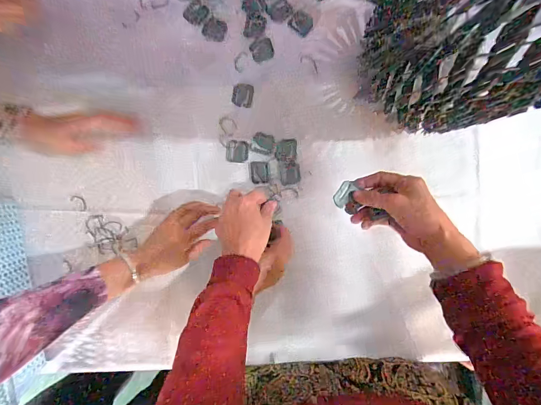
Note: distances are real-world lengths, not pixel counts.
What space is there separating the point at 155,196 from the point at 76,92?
0.21 meters

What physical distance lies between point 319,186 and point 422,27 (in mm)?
283

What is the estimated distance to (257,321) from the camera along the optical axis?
61.4cm

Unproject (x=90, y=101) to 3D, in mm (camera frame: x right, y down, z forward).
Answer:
(-301, -169, 566)

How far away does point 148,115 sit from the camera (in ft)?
1.87

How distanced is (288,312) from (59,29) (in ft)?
1.96

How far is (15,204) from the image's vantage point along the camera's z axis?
570 mm

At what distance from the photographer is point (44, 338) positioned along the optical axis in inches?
16.77

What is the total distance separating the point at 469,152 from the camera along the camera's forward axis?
58.9 centimetres

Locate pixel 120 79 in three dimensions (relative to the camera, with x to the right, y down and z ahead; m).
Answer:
(-0.255, -0.210, 0.575)

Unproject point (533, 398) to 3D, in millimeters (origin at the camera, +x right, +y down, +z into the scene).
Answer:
(225, 168, 287)

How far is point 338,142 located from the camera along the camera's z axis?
593 millimetres

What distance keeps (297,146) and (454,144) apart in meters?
0.28

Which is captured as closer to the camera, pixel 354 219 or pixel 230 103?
pixel 354 219

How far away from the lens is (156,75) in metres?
0.57

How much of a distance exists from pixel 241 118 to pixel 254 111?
2.7cm

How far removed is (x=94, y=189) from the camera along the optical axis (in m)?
0.60

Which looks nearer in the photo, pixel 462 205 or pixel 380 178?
pixel 380 178

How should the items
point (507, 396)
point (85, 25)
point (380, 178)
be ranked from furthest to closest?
1. point (85, 25)
2. point (380, 178)
3. point (507, 396)

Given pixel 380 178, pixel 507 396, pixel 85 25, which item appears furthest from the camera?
pixel 85 25

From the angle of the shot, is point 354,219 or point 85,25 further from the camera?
point 85,25

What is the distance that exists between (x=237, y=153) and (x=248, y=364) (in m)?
0.38

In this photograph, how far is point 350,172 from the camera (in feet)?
1.98
